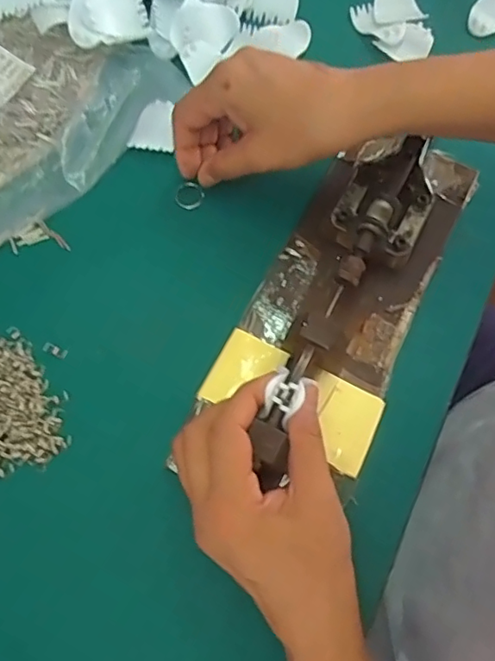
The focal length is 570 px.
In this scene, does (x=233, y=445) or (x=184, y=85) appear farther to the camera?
(x=184, y=85)

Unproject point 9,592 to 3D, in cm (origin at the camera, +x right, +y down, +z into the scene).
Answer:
(-16.9, 18.6, 42.1)

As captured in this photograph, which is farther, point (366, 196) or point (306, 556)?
point (366, 196)

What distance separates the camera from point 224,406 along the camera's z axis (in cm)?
30.5

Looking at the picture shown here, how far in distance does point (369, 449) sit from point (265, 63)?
23.9 cm

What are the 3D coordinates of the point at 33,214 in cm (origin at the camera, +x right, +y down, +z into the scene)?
(-15.1, -8.2, 40.4)

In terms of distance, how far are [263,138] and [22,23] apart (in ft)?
0.79

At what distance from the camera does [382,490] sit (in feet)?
1.15

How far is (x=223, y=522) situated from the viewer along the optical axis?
278mm

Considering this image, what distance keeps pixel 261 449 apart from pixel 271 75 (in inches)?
8.26

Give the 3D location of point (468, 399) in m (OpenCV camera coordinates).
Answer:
(0.194, 0.060, 0.496)

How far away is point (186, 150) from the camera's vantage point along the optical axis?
0.38 m

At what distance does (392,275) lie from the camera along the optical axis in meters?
0.38

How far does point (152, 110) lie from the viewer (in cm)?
42.2

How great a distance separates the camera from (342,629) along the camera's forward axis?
287 millimetres

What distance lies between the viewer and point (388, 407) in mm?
358

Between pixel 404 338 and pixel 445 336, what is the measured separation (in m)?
0.03

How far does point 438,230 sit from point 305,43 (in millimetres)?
186

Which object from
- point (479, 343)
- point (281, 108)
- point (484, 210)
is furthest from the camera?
point (479, 343)

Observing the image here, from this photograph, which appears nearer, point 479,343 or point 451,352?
point 451,352

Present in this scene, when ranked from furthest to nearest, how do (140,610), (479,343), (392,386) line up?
(479,343) > (140,610) > (392,386)

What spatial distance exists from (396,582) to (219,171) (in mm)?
319

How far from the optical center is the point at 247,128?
0.34m
